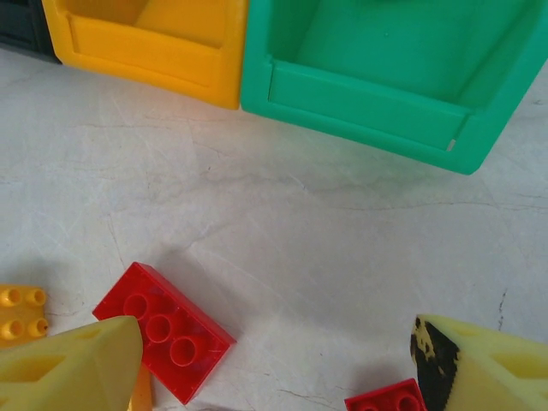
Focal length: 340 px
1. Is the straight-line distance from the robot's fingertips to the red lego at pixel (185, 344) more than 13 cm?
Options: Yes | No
No
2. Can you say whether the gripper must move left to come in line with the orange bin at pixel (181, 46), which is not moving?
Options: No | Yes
Yes
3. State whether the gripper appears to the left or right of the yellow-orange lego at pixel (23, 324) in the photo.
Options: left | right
right
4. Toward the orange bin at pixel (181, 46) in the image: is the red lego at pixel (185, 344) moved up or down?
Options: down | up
up
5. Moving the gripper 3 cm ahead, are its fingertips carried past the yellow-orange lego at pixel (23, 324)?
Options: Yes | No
No
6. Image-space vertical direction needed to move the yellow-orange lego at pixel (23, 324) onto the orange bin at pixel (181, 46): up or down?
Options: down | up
up
